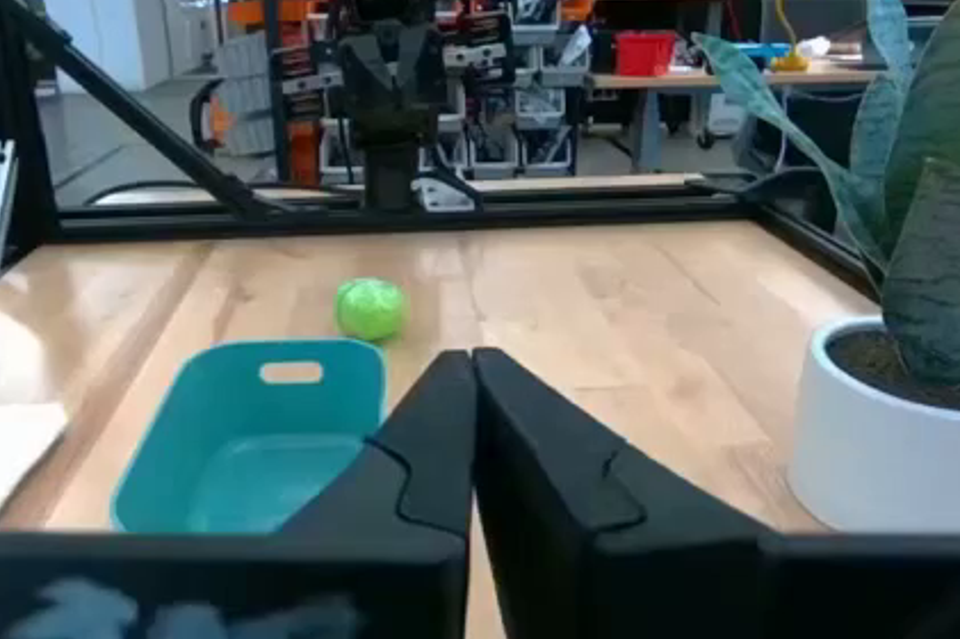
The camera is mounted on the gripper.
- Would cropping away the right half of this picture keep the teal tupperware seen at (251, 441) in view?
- Yes
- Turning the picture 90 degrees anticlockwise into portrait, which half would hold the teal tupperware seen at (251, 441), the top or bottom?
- Bottom
